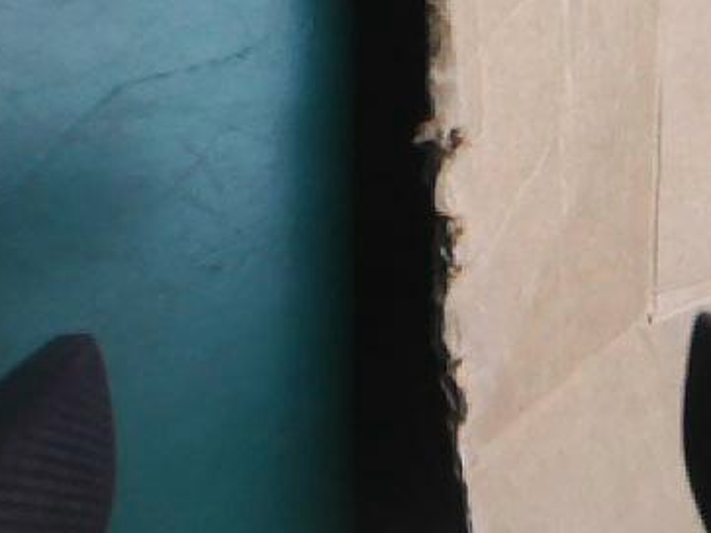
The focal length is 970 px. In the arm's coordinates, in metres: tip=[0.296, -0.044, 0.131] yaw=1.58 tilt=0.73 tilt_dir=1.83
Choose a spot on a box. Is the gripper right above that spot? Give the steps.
Box: pixel (708, 12)
Going straight down, the gripper lands at: (171, 284)
Error right in the picture ≈ 0.159 m
Error up in the picture ≈ 0.035 m
Picture right, in the arm's axes = (cos(yaw), sin(yaw)) = (cos(1.58), sin(1.58)) = (-0.009, 1.000)
Picture up, in the arm's axes = (-sin(yaw), cos(yaw)) = (-1.000, -0.009)
Move = error right × picture right + error up × picture up = 0.159 × (-0.009, 1.000) + 0.035 × (-1.000, -0.009) = (-0.036, 0.159) m
Goal = tip + move = (0.296, -0.044) + (-0.036, 0.159) = (0.260, 0.115) m
Length of the move = √((-0.036)² + 0.159²) = 0.163 m
Lined up (within 0.02 m)? 0.163 ≥ 0.02, so no
